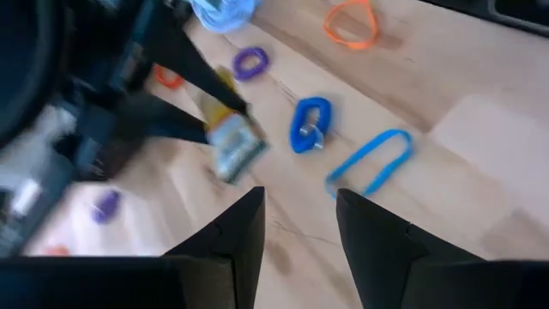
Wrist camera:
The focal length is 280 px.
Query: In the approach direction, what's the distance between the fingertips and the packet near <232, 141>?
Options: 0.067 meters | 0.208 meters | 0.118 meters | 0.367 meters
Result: 0.067 meters
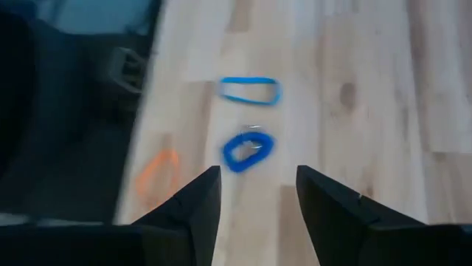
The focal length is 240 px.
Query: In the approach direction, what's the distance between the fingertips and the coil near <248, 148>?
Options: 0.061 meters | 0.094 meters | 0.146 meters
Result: 0.146 meters
